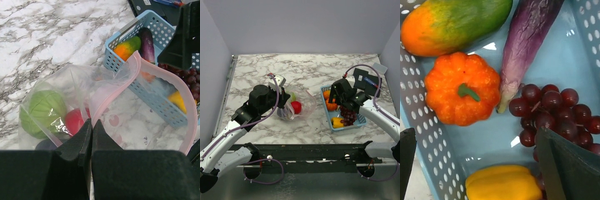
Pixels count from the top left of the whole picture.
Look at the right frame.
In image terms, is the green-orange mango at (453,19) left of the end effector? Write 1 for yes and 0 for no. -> 1
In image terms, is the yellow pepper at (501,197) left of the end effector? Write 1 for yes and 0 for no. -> 0
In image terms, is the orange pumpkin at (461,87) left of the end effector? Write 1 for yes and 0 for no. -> 1
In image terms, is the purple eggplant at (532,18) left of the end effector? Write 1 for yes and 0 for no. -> 0
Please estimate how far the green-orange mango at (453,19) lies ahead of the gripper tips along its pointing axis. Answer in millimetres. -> about 113 mm
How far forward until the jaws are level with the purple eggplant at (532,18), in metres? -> about 0.13 m
